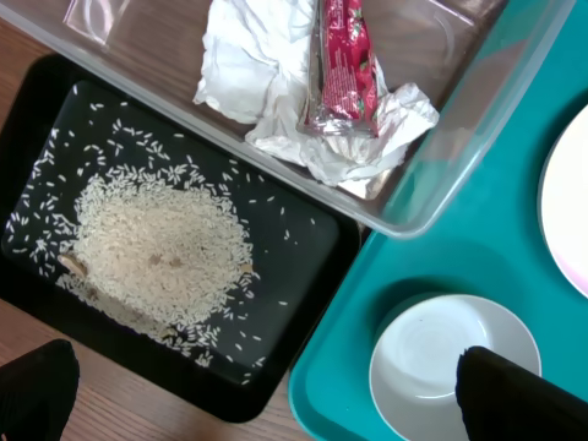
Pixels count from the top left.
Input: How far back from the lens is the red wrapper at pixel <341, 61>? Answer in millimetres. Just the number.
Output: 263
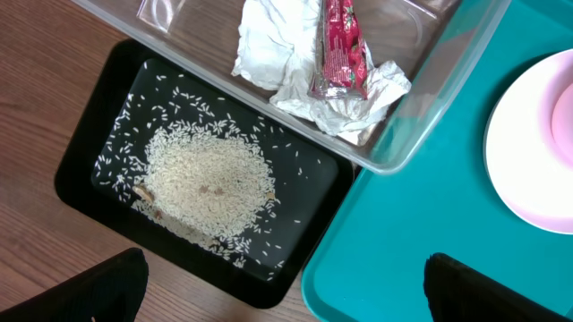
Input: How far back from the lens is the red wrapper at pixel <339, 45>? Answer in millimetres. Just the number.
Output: 260
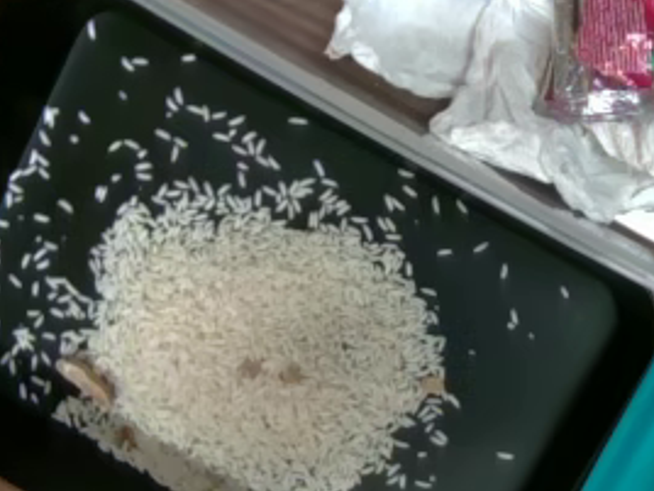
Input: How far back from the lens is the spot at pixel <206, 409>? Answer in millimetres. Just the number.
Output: 344
